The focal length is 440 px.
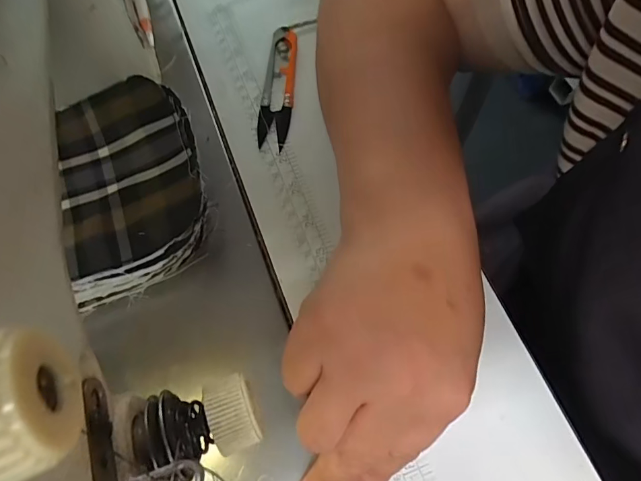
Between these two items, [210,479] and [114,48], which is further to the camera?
[114,48]

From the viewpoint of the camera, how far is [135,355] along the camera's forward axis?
0.24m

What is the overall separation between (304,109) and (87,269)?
6.86 inches

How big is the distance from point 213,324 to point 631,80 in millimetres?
252

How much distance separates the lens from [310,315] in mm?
183

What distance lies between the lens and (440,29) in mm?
261

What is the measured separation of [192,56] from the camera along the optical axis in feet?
1.09

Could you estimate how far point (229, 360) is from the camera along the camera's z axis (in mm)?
253

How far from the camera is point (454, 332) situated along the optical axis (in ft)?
0.58

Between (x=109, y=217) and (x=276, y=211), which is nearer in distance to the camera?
(x=109, y=217)

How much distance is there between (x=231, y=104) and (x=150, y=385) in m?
0.19

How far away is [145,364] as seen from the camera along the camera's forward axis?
244 millimetres

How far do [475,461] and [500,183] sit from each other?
0.36 meters

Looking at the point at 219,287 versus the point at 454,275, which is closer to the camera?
the point at 454,275

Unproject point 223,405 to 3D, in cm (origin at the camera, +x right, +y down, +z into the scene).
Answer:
(-2.5, 4.3, 11.5)

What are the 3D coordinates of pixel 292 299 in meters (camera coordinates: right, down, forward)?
(-0.017, 0.035, 0.262)

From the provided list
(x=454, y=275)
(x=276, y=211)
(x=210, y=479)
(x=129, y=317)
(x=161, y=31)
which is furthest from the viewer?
(x=161, y=31)

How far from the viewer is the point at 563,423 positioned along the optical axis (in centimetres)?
23.6

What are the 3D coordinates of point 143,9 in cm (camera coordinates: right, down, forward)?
(-13.7, -17.9, 34.2)

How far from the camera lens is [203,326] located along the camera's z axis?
260mm

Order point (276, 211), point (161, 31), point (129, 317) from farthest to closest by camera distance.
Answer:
point (161, 31)
point (276, 211)
point (129, 317)

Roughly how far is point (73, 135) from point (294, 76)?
15.2 centimetres

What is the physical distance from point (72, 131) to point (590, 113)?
30.3 centimetres
